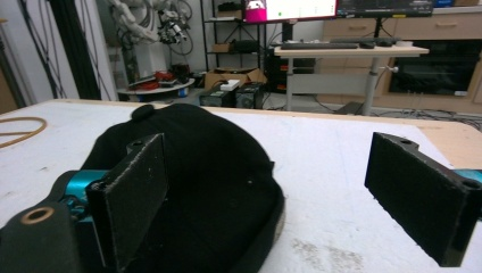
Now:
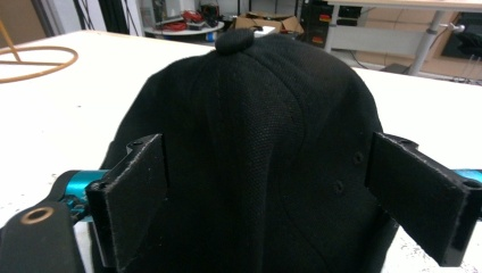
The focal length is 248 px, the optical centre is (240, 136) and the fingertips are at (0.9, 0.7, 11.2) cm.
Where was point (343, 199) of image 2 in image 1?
[237, 211]
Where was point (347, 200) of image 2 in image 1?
[240, 212]
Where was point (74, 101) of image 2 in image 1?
[38, 165]
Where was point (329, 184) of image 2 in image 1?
[225, 202]
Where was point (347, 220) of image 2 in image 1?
[238, 226]
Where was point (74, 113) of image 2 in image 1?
[38, 174]
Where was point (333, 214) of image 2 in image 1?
[227, 223]
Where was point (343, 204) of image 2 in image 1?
[237, 214]
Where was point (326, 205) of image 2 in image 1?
[221, 217]
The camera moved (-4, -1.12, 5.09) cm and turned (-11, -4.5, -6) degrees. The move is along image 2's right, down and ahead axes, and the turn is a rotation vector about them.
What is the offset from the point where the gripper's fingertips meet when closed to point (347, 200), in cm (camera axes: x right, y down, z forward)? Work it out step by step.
Same point in image 1: (240, 212)
Lens distortion: small
With the camera's turn undone = (240, 212) rotated by (11, 4.5, 6) degrees = (254, 163)
Disparity in x = 254 − 347 = -93 px
Pixels from centre = 254 − 240 = 14 px
Depth = (focal length × move right − pixels from centre × move ahead) ÷ disparity = (248 × (-4) − 14 × 5.09) ÷ (-93) = (-992 − 71.26) ÷ (-93) = -1063.26 ÷ (-93) = 11.4 cm
Right of the camera = (x − centre x) × depth ÷ focal length = (347 − 240) × 11.4 ÷ 248 = 4.9 cm
Down from the camera = (y − centre y) × depth ÷ focal length = (200 − 136) × 11.4 ÷ 248 = 2.9 cm
From the fingertips = (right, down, depth) − fingertips = (4.9, 2.9, 11.4) − (0.9, 0.7, 11.2) = (4.0, 2.2, 0.2) cm
Between the fingers? no
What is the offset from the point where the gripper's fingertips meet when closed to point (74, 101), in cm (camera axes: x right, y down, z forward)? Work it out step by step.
Same point in image 1: (38, 165)
Lens distortion: small
With the camera's turn undone = (38, 165) rotated by (11, 4.5, 6) degrees = (68, 98)
Disparity in x = 68 − 74 = -6 px, too small to triangulate
Depth by eye ≈ 28.4 cm
Right of the camera ≈ -19.3 cm
Down from the camera ≈ -4.0 cm
From the fingertips = (right, down, depth) − fingertips = (-19.3, -4.0, 28.4) − (0.9, 0.7, 11.2) = (-20.2, -4.7, 17.2) cm
Between the fingers? no
